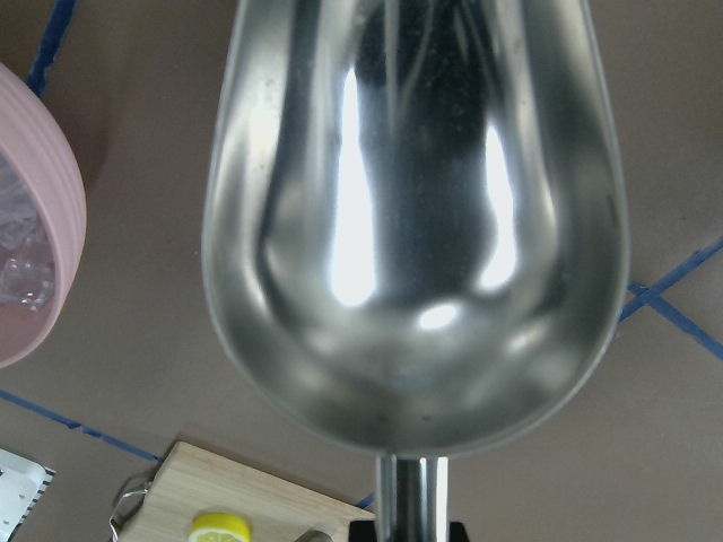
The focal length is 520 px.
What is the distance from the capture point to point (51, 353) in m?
0.415

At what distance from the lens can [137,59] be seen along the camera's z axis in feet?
0.934

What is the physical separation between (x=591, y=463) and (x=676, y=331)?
0.160 m

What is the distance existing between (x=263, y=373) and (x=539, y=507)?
46.8 cm

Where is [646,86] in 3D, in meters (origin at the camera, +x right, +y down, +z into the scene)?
(0.155, -0.100, 0.285)

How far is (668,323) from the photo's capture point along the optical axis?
379 millimetres

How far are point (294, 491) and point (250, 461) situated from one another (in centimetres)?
5.2

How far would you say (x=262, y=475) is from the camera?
48.9 centimetres

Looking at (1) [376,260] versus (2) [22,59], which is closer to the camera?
(1) [376,260]

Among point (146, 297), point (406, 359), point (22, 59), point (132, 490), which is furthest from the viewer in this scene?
point (132, 490)

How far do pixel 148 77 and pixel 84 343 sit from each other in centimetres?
22.5

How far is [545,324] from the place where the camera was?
152mm

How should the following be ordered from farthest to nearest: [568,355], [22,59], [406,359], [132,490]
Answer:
[132,490] > [22,59] > [568,355] > [406,359]

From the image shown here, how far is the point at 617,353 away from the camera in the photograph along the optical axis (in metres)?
0.397

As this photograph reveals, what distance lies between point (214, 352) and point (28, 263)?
0.508ft

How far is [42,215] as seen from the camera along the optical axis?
23.1 cm

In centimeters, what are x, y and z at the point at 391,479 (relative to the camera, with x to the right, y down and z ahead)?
(0.7, 4.8, 11.9)

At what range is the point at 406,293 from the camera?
14.6cm

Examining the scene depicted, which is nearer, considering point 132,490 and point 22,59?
point 22,59

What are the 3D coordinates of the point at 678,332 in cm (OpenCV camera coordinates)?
(23.2, 4.7, 38.3)

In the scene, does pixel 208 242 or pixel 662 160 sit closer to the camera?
pixel 208 242

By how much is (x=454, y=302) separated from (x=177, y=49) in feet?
0.737

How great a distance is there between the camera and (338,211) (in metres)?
0.152
